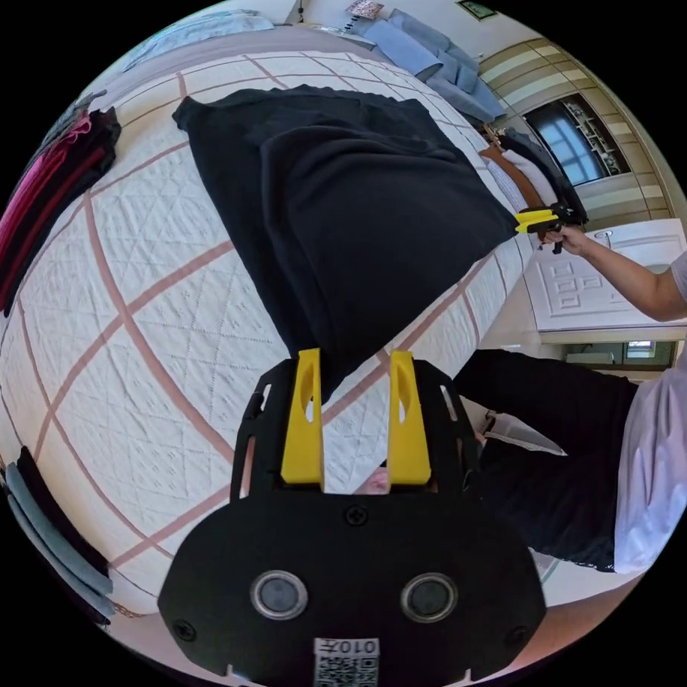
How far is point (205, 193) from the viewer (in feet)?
0.460

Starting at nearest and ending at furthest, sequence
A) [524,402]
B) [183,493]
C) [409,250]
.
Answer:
[183,493], [409,250], [524,402]

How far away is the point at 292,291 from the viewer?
170mm

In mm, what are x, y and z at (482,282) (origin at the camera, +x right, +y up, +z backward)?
(220, 100, -283)

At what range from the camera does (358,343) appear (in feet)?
0.629

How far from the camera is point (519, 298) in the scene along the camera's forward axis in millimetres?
1402

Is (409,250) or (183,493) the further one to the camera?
(409,250)

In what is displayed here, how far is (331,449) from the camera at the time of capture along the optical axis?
176mm

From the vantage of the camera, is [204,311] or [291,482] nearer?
[291,482]

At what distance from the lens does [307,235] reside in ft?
0.581

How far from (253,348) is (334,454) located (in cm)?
11.8

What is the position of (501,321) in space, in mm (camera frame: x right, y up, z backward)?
(1142, 175, -1266)

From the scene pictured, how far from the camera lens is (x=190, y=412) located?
13.1 cm

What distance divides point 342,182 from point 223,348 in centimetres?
20.1

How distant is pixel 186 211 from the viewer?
0.439 feet

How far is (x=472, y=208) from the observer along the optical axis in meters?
0.265

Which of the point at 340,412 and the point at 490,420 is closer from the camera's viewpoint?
the point at 340,412

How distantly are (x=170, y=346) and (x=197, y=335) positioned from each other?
0.079ft

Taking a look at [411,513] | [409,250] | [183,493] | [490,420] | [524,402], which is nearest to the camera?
[411,513]

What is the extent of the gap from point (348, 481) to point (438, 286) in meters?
0.237

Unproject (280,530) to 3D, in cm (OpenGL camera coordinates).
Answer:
(-1.7, -4.8, -4.0)

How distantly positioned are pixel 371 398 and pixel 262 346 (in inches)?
4.30
